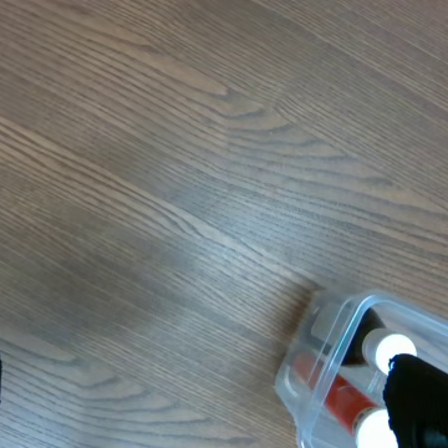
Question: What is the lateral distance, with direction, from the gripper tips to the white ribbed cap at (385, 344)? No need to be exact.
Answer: right: 132 mm

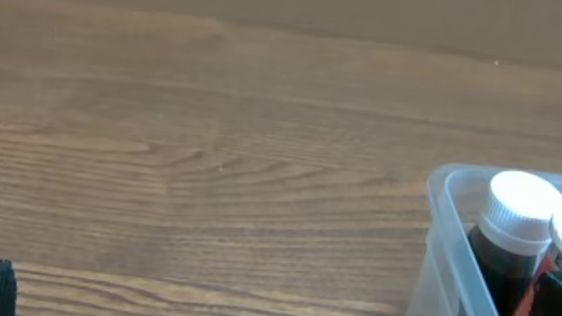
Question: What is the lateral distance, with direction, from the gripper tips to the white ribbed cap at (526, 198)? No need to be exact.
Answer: right: 101 mm

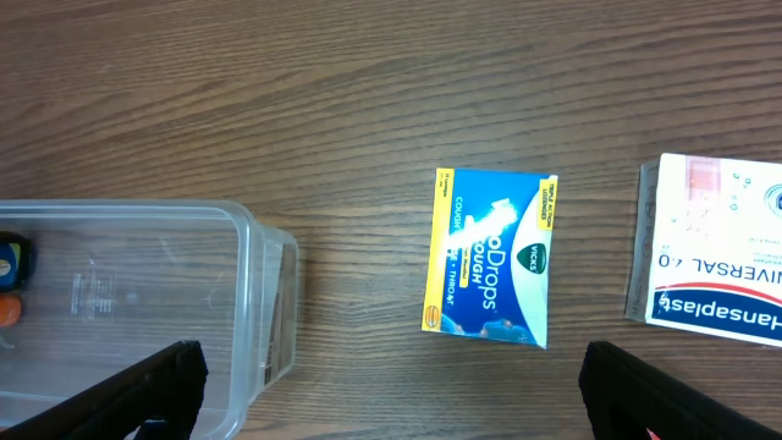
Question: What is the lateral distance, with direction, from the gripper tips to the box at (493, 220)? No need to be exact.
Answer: right: 69 mm

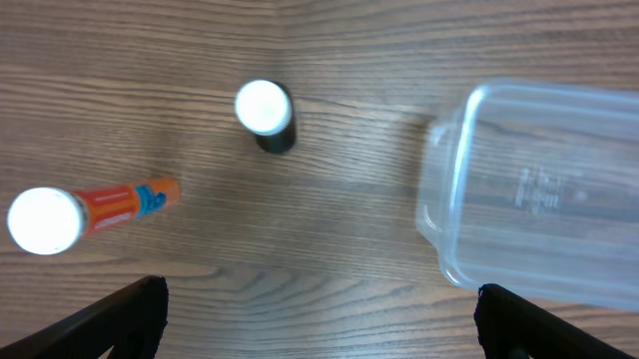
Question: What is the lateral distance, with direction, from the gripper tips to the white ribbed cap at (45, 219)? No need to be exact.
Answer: left: 136 mm

